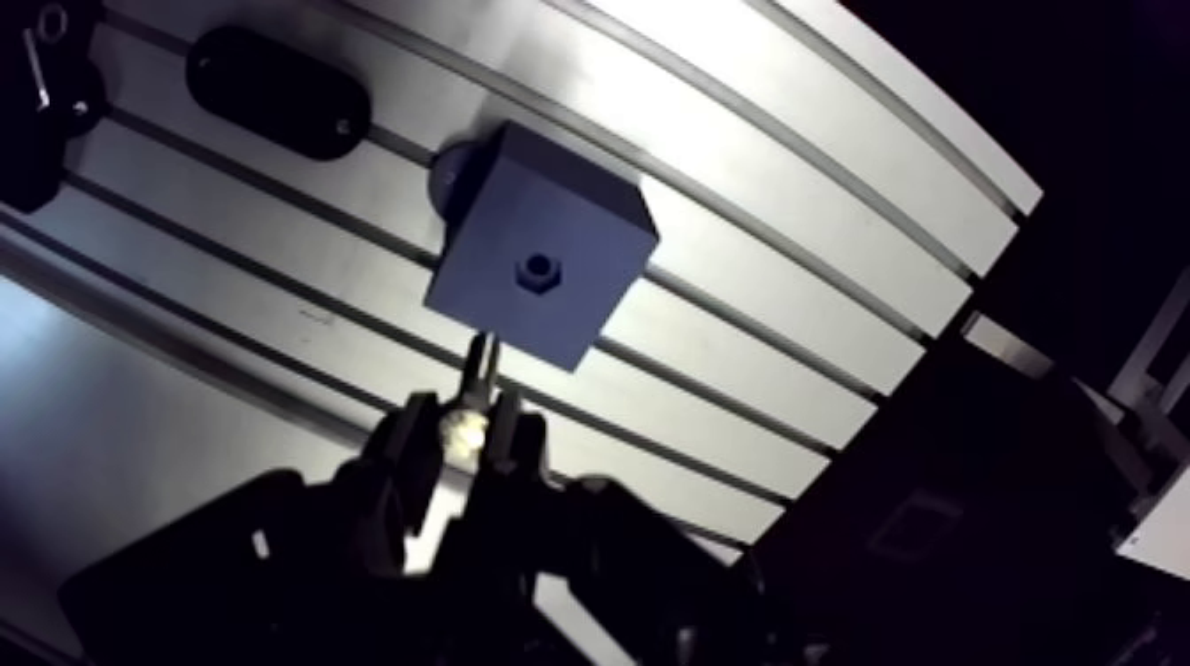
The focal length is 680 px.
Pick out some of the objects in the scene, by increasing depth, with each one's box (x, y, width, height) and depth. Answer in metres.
1. blue-gray box: [425, 122, 234, 248], 0.271 m
2. black oval plate: [186, 27, 184, 134], 0.283 m

